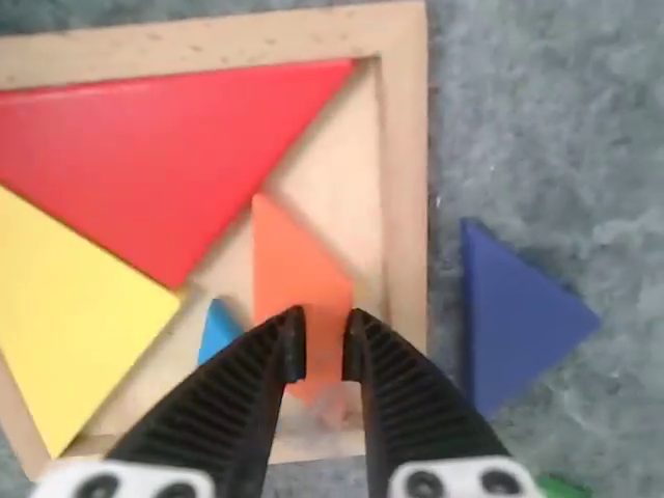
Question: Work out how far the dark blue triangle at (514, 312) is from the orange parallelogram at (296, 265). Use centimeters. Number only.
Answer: 6.3

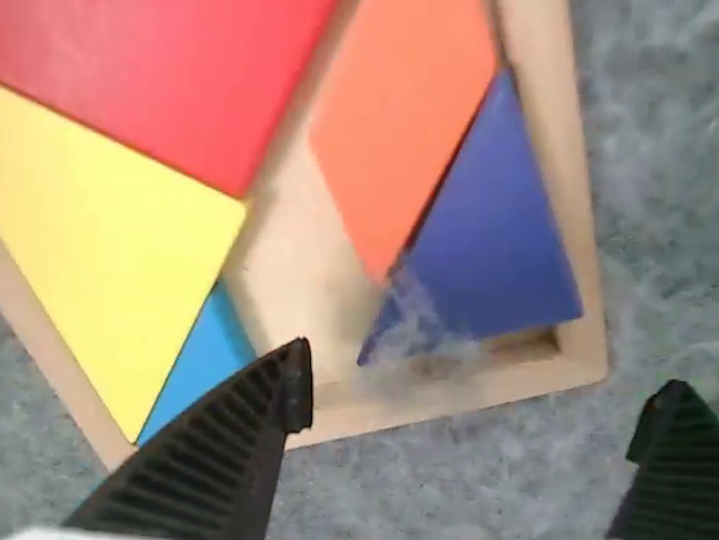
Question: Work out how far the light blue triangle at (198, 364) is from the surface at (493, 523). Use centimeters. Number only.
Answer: 9.8

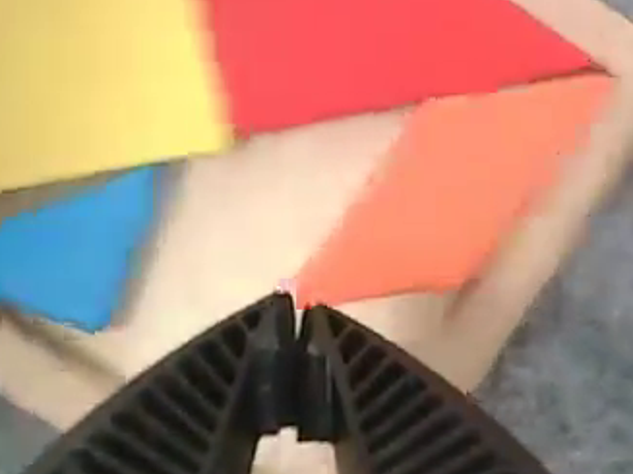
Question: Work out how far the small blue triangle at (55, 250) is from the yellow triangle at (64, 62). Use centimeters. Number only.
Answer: 3.6

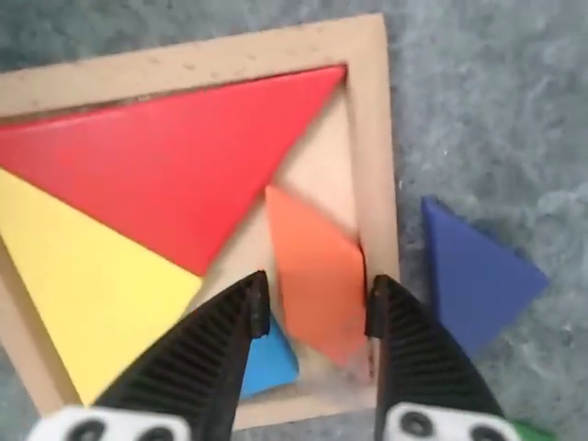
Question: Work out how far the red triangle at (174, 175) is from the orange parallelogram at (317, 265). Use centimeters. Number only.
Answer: 5.2

